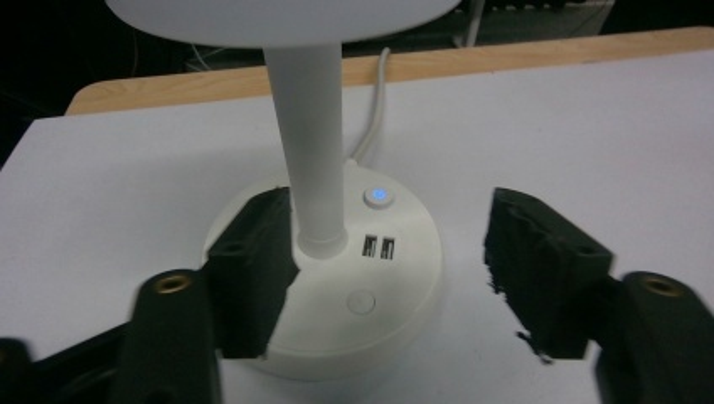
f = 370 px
Is the thin stem located at (x=315, y=152) more distant from the camera than 30 centimeters? Write 1 for yes and 0 for no.
Answer:
0
distance from camera to the point at (x=613, y=344)? Roughly is fine.
Answer:
Maybe 6 centimeters.
what depth is the point at (x=465, y=36) at
Roughly is fine.
Answer:
157 centimeters, roughly.
